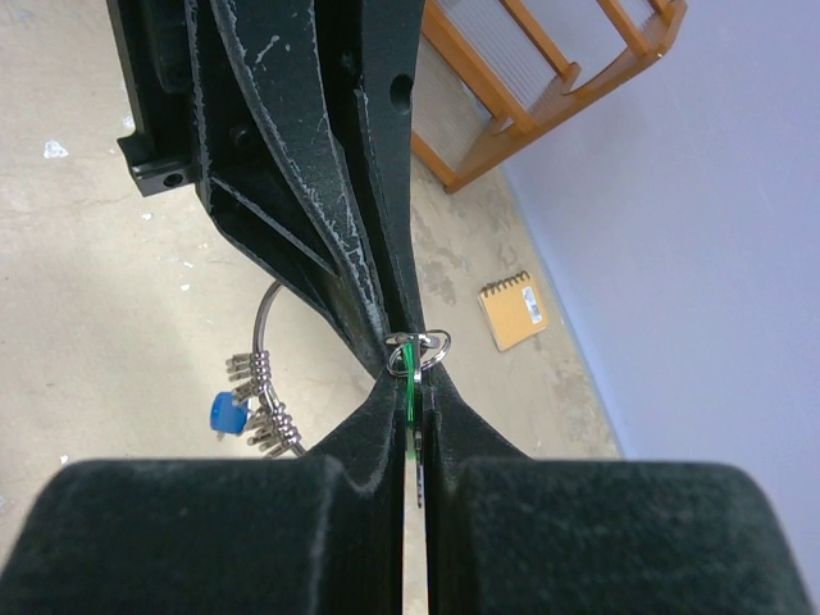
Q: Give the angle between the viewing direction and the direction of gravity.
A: ~36 degrees
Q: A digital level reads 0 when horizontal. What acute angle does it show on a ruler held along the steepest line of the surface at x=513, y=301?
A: ~2 degrees
